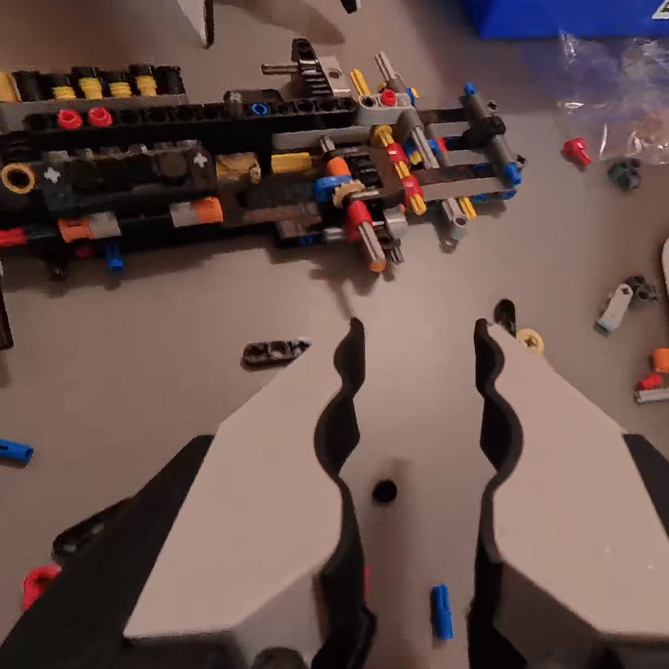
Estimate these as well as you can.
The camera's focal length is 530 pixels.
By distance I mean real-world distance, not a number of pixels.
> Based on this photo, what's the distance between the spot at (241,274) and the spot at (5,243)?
6.8 cm
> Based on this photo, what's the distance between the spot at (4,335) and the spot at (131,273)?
4.4 cm
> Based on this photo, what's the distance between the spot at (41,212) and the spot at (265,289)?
7.1 cm
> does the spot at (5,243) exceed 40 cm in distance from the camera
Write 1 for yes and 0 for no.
0
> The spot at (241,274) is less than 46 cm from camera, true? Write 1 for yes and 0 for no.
1
